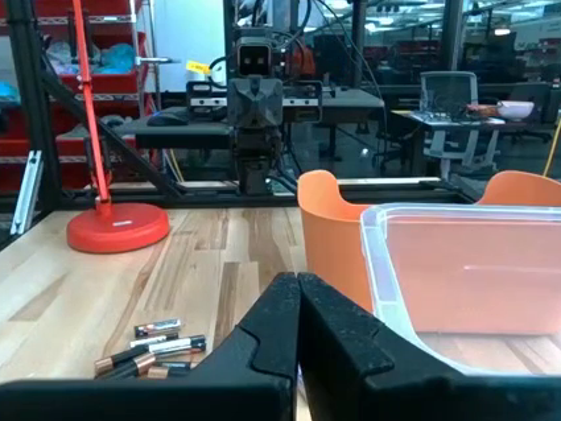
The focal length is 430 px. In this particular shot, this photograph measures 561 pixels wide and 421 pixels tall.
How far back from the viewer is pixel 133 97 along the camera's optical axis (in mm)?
2309

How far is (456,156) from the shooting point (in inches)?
103.24

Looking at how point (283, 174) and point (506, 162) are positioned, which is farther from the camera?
point (506, 162)

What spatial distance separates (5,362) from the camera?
357mm

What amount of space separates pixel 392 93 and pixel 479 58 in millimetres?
671

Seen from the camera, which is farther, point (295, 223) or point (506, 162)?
point (506, 162)

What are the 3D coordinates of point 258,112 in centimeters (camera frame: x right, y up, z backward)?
(-2.9, 12.4, -54.4)

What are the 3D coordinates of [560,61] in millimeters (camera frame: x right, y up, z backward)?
(1999, 1067, -3142)

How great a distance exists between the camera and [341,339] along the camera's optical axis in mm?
69

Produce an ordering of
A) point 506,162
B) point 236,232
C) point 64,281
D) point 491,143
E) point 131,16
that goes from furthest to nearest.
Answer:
1. point 506,162
2. point 491,143
3. point 131,16
4. point 236,232
5. point 64,281

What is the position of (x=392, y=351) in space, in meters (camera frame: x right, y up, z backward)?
(0.017, -0.022, -0.065)

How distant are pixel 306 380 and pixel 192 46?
300.1 centimetres

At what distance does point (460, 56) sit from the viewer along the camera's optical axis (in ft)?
11.043

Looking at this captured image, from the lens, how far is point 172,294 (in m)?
0.471

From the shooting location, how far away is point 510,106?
2.569 metres

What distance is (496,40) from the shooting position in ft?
10.741

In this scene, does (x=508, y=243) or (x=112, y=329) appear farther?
(x=112, y=329)

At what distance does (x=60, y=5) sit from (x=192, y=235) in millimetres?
2035

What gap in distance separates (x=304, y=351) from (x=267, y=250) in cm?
50.5

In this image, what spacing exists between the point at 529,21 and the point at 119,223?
3.577m

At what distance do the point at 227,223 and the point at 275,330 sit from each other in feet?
2.038

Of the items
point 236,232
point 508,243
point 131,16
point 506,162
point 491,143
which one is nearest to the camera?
point 508,243

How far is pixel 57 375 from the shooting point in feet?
1.129
